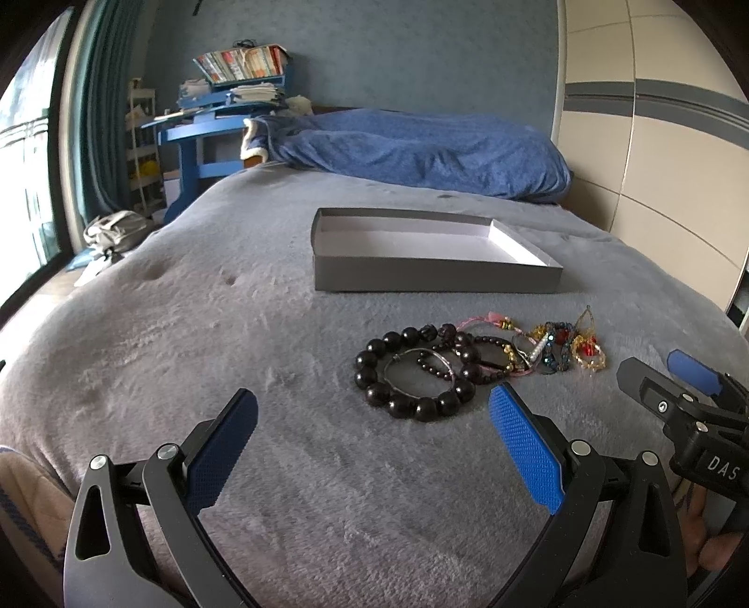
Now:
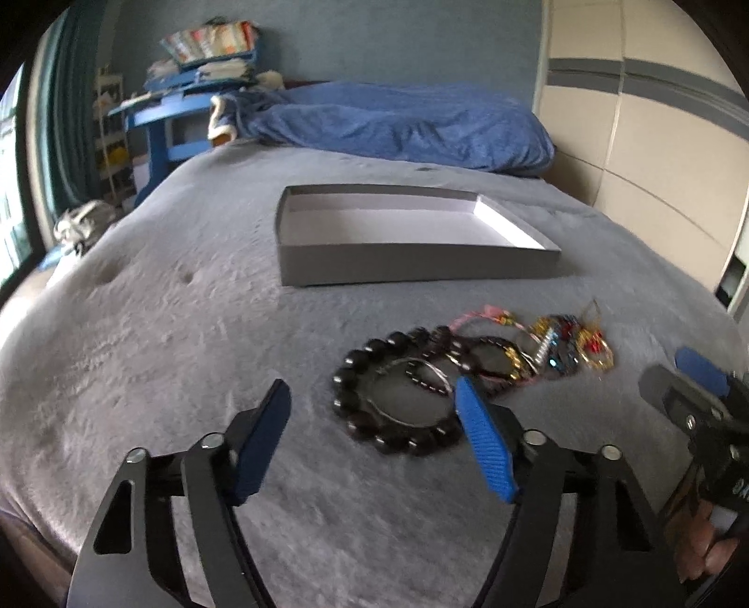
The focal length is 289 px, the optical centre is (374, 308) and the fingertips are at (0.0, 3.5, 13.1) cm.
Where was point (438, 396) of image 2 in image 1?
[443, 379]
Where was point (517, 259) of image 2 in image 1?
[522, 275]
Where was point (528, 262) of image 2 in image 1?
[533, 278]
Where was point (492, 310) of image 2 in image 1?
[494, 316]
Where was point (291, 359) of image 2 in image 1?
[322, 345]
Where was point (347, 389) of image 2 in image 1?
[367, 367]
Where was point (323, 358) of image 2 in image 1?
[349, 345]
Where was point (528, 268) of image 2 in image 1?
[533, 284]
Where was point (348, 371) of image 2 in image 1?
[369, 353]
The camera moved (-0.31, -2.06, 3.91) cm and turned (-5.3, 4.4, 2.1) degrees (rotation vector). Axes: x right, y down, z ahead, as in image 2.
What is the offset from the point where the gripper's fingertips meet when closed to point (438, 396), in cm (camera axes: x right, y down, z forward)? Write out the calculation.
In image 1: (443, 379)
Lens distortion: small
Corrected for the turn = (443, 379) rotated by (5.3, -4.4, -2.1) degrees = (421, 348)
Parallax in y = 348 - 396 = -48 px
Pixels from centre = 348 - 308 = 40 px
Depth = (focal length * move down - pixels from centre * move ahead) / parallax = (289 * (-2.06) - 40 * 3.91) / (-48) = (-595.34 - 156.4) / (-48) = -751.74 / (-48) = 15.7 cm
Right of the camera ≈ 3.7 cm
Down from the camera ≈ 5.0 cm
Offset = (right, down, depth) - fingertips = (3.7, 5.0, 15.7) - (0.0, 3.5, 13.1) = (3.7, 1.5, 2.6) cm
Between the fingers? no
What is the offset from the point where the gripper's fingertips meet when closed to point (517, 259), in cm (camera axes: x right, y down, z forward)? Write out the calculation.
In image 1: (522, 275)
Lens distortion: too large to triangulate
Depth ≈ 25.5 cm
Right of the camera ≈ 13.9 cm
Down from the camera ≈ -4.8 cm
Offset = (right, down, depth) - fingertips = (13.9, -4.8, 25.5) - (0.0, 3.5, 13.1) = (13.9, -8.3, 12.4) cm
Between the fingers? no
